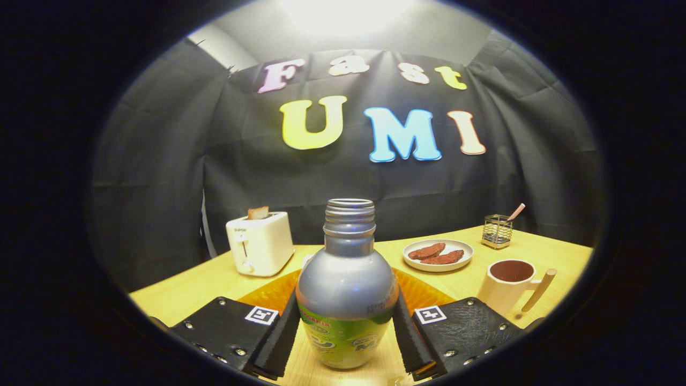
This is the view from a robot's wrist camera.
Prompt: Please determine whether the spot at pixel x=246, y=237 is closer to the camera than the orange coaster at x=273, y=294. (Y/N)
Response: N

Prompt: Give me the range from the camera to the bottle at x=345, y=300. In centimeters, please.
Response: 7.6

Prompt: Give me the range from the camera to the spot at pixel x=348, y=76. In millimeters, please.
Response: 704

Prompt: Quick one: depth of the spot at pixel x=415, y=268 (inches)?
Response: 14.3

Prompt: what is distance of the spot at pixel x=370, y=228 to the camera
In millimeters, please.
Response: 95

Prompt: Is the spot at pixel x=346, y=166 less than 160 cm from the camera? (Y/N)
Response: Y

